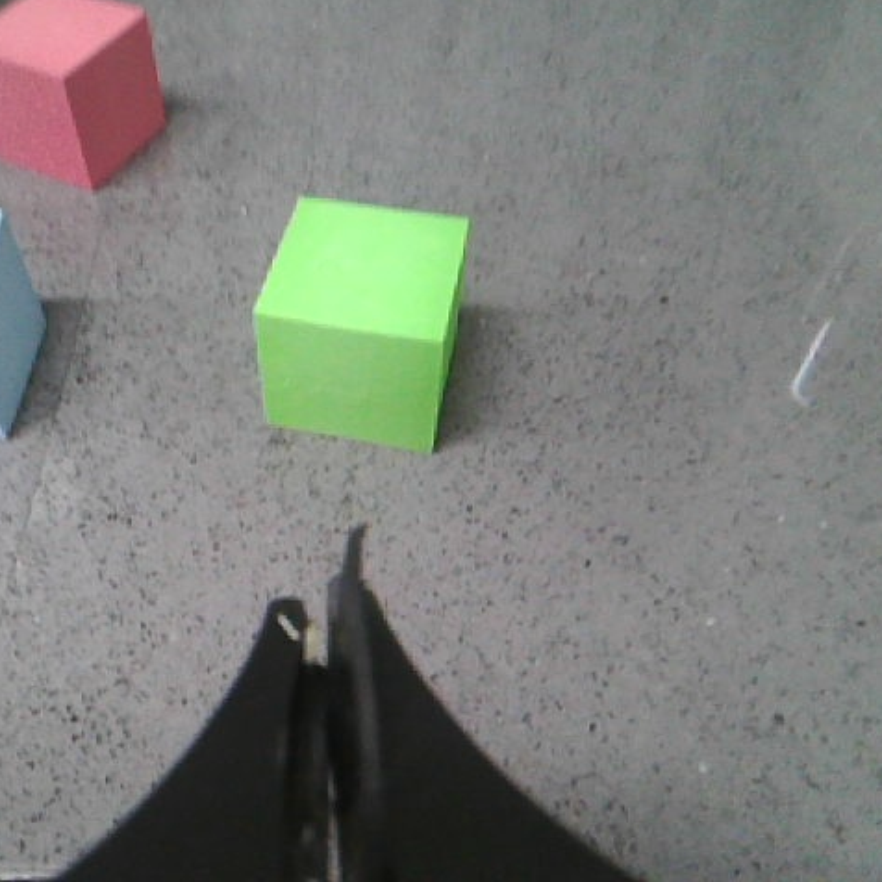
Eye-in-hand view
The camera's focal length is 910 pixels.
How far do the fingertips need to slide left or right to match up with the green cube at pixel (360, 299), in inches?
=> 0.5 inches right
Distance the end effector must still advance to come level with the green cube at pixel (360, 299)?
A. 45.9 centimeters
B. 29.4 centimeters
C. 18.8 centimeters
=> C.
